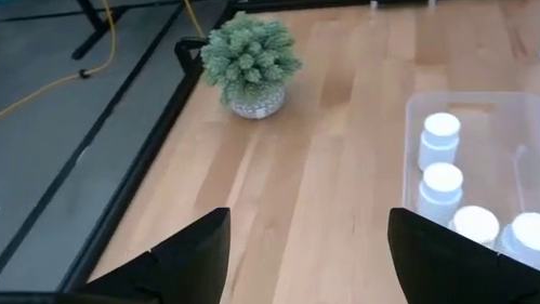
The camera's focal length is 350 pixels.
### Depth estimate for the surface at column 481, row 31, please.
around 61.3 cm

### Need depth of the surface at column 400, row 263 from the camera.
around 9.5 cm

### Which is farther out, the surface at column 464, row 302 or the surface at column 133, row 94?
the surface at column 133, row 94

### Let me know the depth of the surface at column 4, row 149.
around 233.1 cm

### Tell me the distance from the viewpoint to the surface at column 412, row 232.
around 8.8 cm

